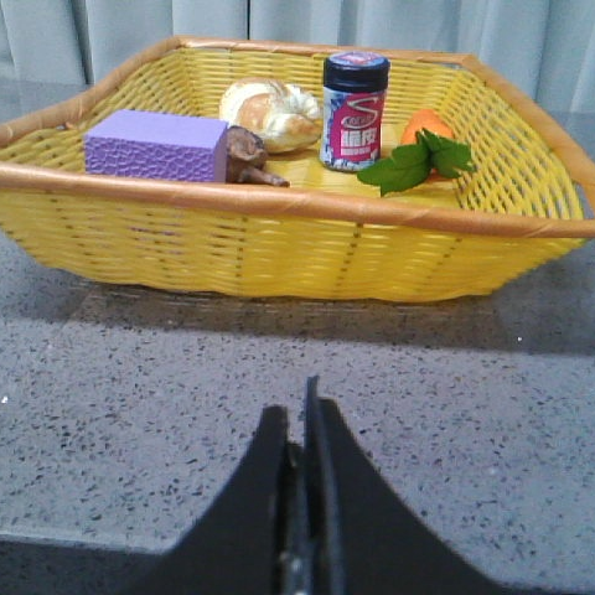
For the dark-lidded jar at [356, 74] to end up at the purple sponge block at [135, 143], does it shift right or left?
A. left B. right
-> A
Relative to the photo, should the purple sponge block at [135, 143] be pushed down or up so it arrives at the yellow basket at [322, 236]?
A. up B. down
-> B
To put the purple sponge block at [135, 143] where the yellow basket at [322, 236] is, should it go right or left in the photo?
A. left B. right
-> B
